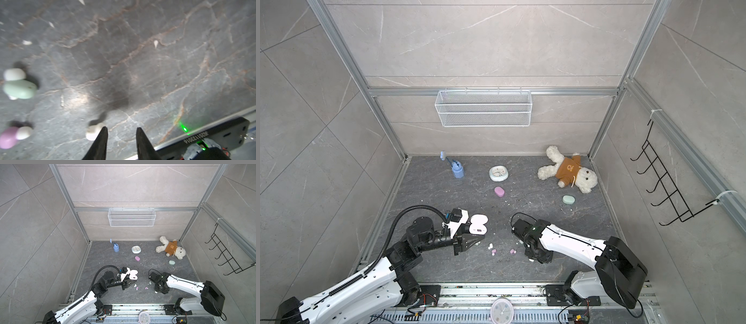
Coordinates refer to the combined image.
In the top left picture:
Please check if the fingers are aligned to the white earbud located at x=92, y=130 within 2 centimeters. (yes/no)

no

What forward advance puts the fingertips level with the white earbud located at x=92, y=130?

about 0.019 meters

